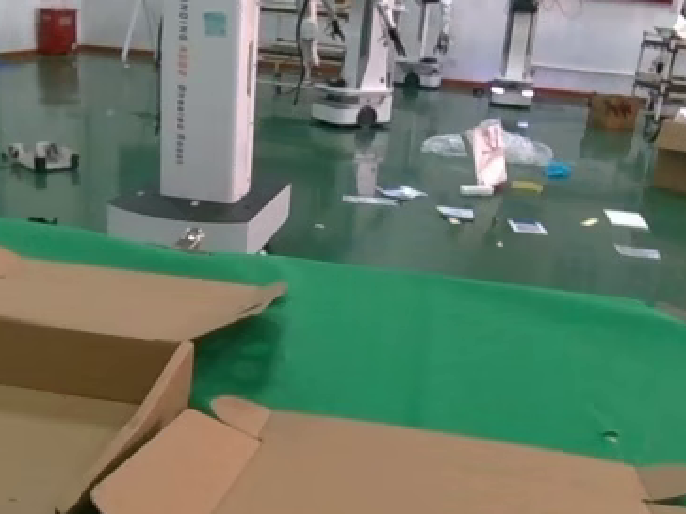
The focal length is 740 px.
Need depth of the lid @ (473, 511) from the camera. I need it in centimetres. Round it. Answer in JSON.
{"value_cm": 40}
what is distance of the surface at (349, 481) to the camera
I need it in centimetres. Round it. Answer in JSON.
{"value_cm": 42}
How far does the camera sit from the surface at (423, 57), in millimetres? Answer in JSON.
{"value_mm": 6679}
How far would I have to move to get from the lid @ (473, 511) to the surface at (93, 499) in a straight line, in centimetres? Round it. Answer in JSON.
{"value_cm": 20}
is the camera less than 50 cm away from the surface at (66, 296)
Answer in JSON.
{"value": false}
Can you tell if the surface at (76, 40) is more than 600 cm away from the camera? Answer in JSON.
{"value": true}
